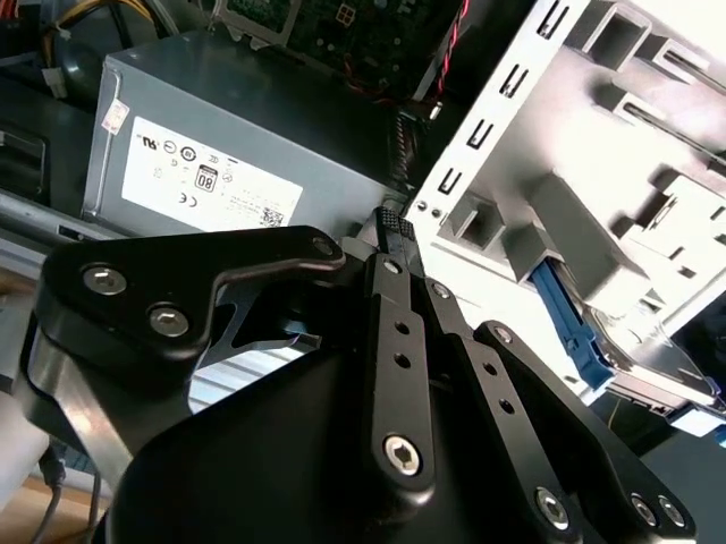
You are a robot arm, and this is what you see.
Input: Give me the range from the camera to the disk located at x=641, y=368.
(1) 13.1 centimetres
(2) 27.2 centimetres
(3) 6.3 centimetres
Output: (2)
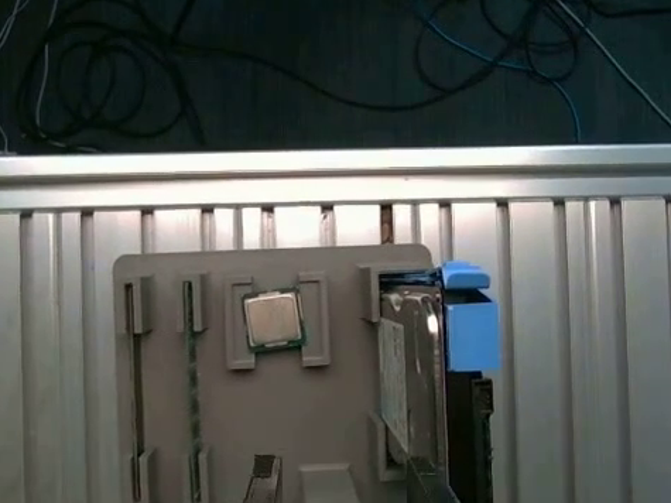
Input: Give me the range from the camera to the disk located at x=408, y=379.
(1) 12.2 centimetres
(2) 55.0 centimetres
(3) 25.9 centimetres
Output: (3)
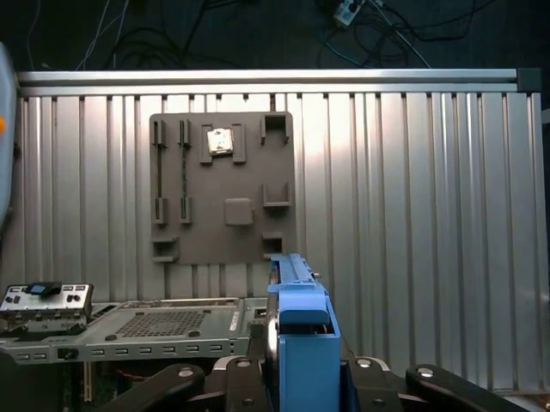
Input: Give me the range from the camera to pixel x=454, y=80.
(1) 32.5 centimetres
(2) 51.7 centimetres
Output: (2)
